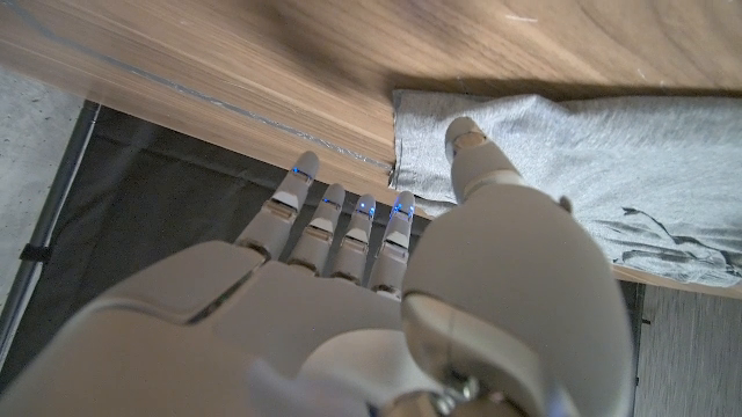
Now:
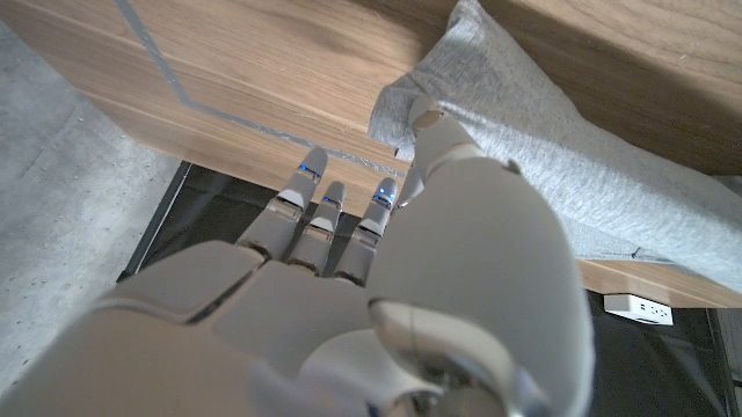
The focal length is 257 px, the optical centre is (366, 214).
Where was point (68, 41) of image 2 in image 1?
out of view
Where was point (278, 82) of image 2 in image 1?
[185, 39]
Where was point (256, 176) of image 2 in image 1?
[193, 131]
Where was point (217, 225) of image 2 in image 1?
[153, 187]
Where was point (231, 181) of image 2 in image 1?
[161, 132]
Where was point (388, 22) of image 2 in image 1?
out of view
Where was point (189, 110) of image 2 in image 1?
[61, 47]
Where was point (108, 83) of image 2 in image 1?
out of view
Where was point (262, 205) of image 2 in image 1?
[205, 165]
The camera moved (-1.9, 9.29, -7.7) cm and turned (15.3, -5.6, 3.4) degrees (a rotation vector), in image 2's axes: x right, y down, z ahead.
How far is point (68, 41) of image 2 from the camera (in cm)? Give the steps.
Same point in image 1: out of view, so can't triangulate
Depth by eye ≈ 34.7 cm
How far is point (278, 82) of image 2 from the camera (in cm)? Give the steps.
Same point in image 1: (185, 39)
Lens distortion: small, but non-square pixels can throw off triangulation
Depth by eye ≈ 32.5 cm
